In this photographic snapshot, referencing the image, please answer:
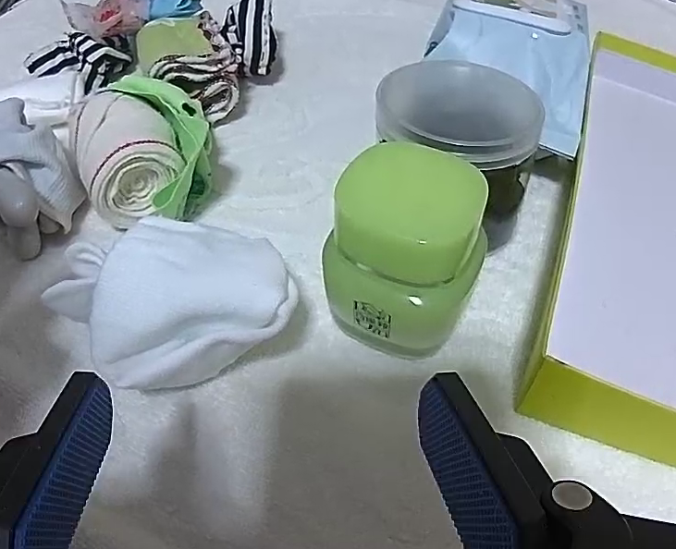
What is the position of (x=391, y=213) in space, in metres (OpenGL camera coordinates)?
(0.016, 0.018, -0.172)

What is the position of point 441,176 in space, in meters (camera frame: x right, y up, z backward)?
(0.034, 0.032, -0.182)

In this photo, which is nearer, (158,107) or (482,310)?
(482,310)

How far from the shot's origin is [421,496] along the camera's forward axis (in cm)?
16.9

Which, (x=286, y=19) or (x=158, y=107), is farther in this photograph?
(x=286, y=19)

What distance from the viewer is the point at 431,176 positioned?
0.597 feet

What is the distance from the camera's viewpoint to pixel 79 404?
0.319 feet

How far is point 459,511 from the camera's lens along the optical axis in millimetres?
95

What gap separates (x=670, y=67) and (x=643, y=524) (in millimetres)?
348

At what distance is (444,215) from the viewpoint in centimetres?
17.1

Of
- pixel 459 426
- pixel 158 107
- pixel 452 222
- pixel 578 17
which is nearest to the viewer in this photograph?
pixel 459 426

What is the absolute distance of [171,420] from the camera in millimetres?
184

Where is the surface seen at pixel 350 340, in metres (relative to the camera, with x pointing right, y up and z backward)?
(0.005, -0.024, -0.209)

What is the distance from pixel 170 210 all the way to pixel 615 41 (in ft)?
1.00

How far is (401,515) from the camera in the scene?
165 millimetres

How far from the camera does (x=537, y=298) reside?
8.79 inches

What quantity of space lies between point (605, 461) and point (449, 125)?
0.438 feet

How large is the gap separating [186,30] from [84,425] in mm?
281

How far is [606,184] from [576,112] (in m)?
0.05

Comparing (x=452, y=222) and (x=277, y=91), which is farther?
(x=277, y=91)

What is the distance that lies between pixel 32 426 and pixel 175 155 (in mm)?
127

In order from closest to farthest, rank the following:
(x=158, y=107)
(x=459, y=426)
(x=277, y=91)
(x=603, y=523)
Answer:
(x=603, y=523), (x=459, y=426), (x=158, y=107), (x=277, y=91)

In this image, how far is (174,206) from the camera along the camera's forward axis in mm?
236
